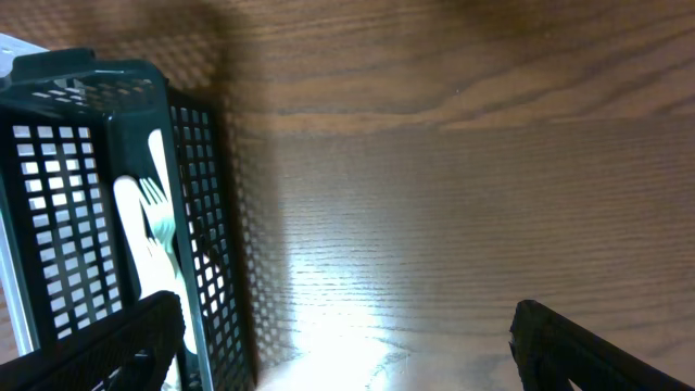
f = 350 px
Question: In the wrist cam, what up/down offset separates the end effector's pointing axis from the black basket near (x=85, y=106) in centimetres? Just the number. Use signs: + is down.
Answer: -2.2

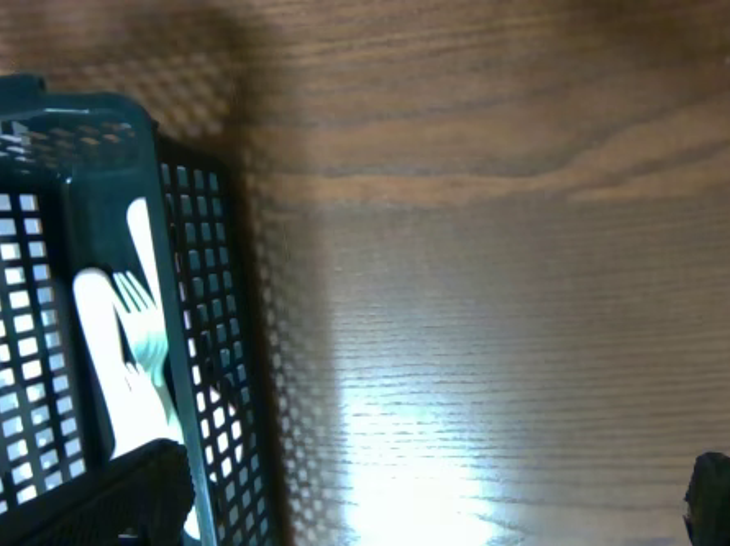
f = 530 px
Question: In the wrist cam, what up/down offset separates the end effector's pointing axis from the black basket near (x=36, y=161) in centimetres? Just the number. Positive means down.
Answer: -2.2

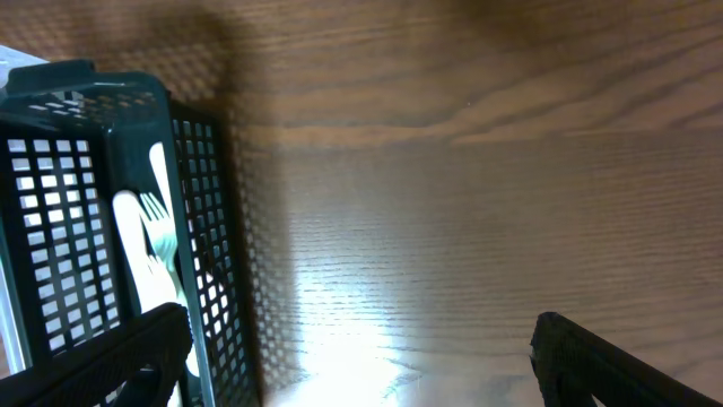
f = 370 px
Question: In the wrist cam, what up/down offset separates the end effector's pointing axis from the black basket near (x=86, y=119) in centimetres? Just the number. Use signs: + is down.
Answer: -1.6

